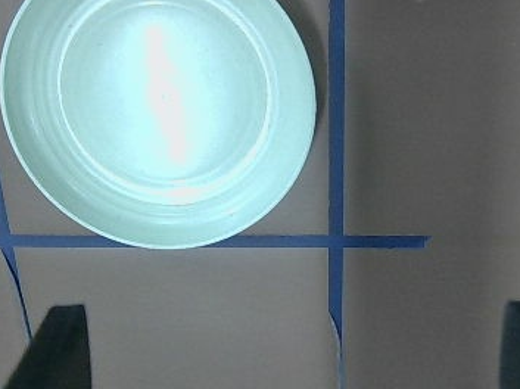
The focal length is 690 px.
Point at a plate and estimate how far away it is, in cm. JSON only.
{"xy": [159, 86], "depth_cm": 43.7}
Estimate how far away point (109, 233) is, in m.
0.458
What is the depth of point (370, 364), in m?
0.509
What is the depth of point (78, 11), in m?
0.420
